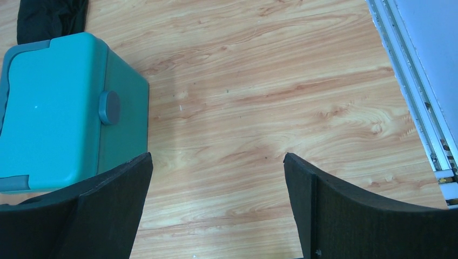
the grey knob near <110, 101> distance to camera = 31.1 centimetres
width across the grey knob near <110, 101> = 2.9 centimetres
